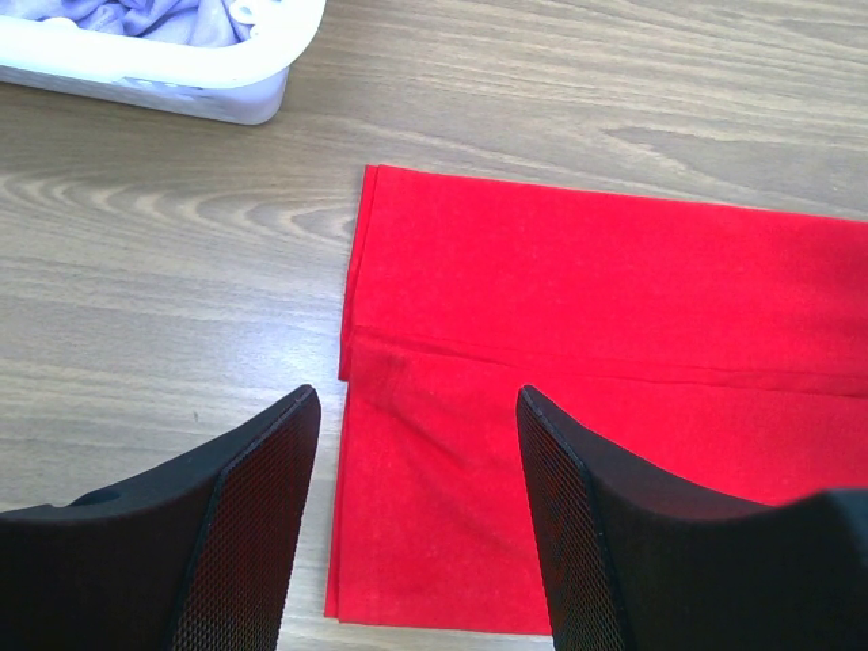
whats the distance to the red cloth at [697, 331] from the gripper fingers
Use centimeters.
Answer: 20.5 cm
